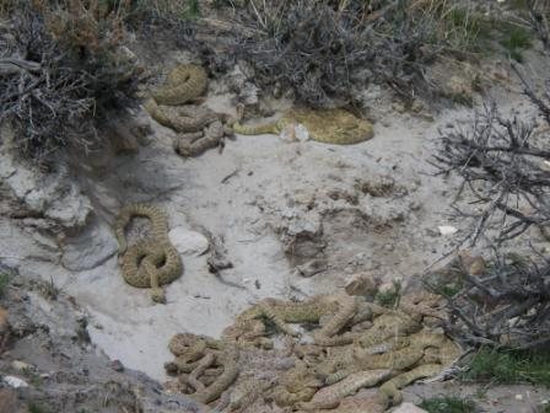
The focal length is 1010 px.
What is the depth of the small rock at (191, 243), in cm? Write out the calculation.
Edge pixels: (168, 234), (208, 248)
Physical size ~ 38.5 cm
Size in the image = sqrt((208 - 168)**2 + (248 - 234)**2) = 42 px
Depth = focal length * physical size / size in the image = 1010 * 38.5 / 42 = 925.8 cm
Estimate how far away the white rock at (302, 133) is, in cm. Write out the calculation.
Edge pixels: (301, 123), (301, 141)
Physical size ~ 17.9 cm
Size in the image = 141 - 123 = 18 px
Depth = focal length * physical size / size in the image = 1010 * 17.9 / 18 = 1004.4 cm
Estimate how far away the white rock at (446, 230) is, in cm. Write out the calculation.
Edge pixels: (438, 230), (457, 229)
Physical size ~ 18.2 cm
Size in the image = sqrt((457 - 438)**2 + (230 - 229)**2) = 19 px
Depth = focal length * physical size / size in the image = 1010 * 18.2 / 19 = 967.5 cm
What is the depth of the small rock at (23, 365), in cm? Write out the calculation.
Edge pixels: (11, 363), (33, 368)
Physical size ~ 14.4 cm
Size in the image = sqrt((33 - 11)**2 + (368 - 363)**2) = 23 px
Depth = focal length * physical size / size in the image = 1010 * 14.4 / 23 = 632.3 cm
